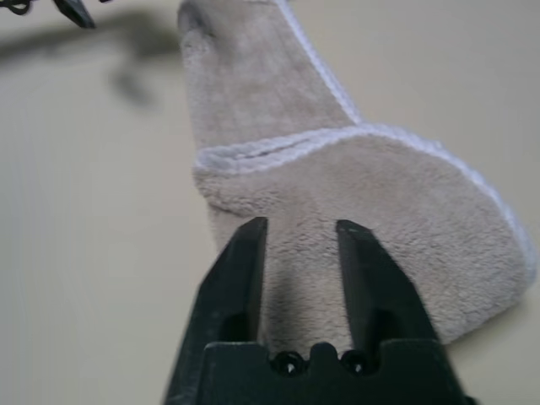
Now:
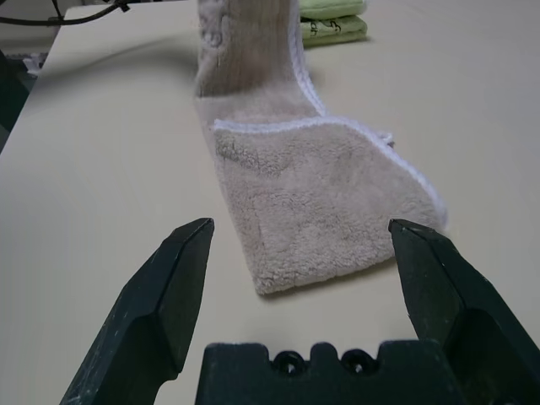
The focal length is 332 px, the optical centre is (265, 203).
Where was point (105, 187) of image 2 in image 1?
[23, 191]
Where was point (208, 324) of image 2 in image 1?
[137, 366]
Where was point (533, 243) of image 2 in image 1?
[533, 233]
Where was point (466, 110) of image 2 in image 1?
[457, 68]
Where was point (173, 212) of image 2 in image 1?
[103, 219]
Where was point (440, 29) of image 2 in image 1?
out of view
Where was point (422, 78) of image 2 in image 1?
[407, 31]
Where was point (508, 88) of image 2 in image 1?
[507, 37]
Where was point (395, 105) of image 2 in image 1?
[375, 65]
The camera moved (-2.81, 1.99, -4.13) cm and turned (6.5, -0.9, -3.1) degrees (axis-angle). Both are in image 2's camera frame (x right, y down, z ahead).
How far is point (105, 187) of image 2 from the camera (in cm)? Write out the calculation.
In image 1: (23, 191)
Lens distortion: small
With the camera's turn undone = (23, 191) rotated by (-6.5, 0.9, 3.1) degrees = (31, 216)
Disparity in x = 31 - 105 = -74 px
Pixels from centre = 31 - 265 = -234 px
Depth = (focal length * move right - pixels from centre * move ahead) / disparity = (332 * (-2.81) - (-234) * (-4.13)) / (-74) = (-932.92 - 966.42) / (-74) = -1899.34 / (-74) = 25.7 cm
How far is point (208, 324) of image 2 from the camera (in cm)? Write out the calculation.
In image 1: (137, 366)
Lens distortion: small
With the camera's turn undone = (137, 366) rotated by (-6.5, 0.9, 3.1) degrees = (125, 407)
Disparity in x = 125 - 208 = -83 px
Pixels from centre = 125 - 265 = -140 px
Depth = (focal length * move right - pixels from centre * move ahead) / disparity = (332 * (-2.81) - (-140) * (-4.13)) / (-83) = (-932.92 - 578.2) / (-83) = -1511.12 / (-83) = 18.2 cm
